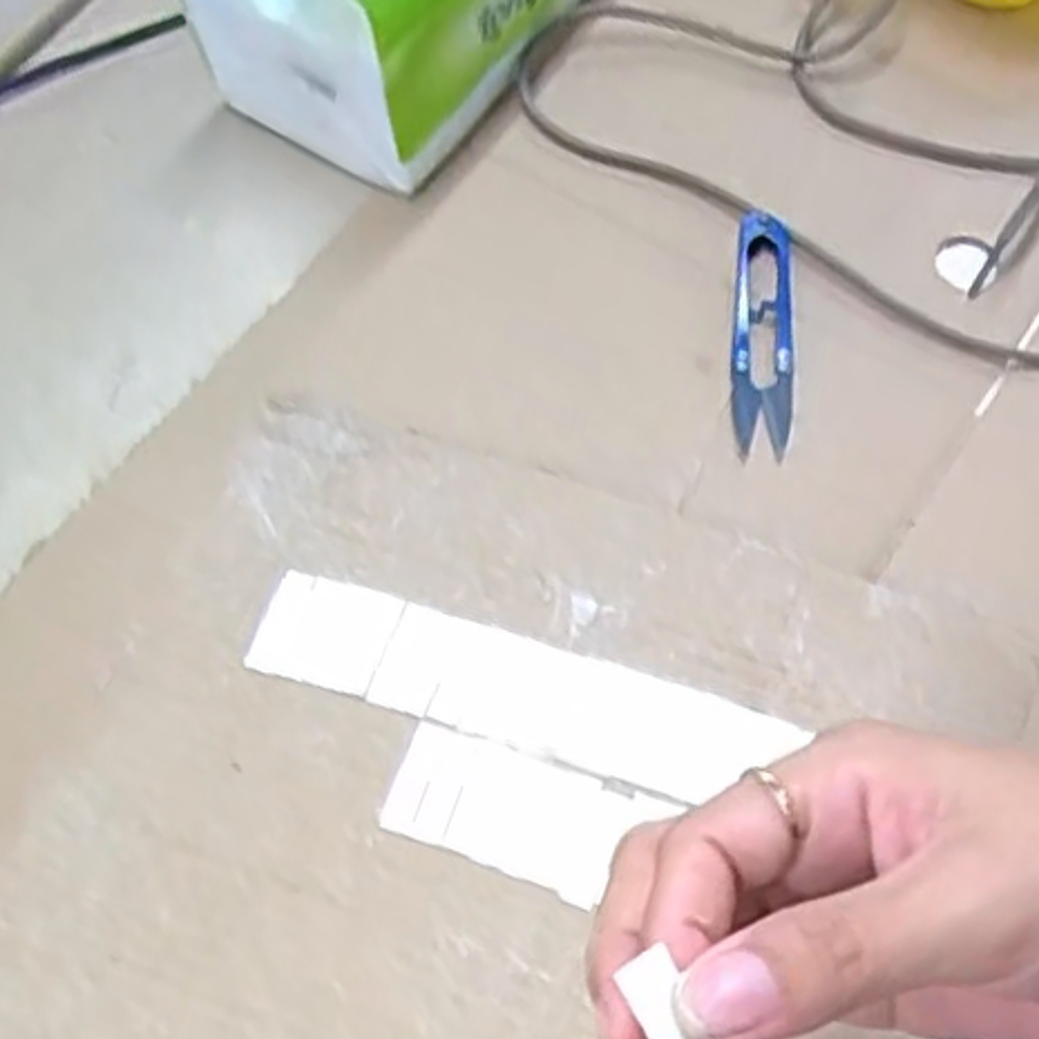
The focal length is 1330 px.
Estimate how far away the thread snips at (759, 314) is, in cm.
48.7
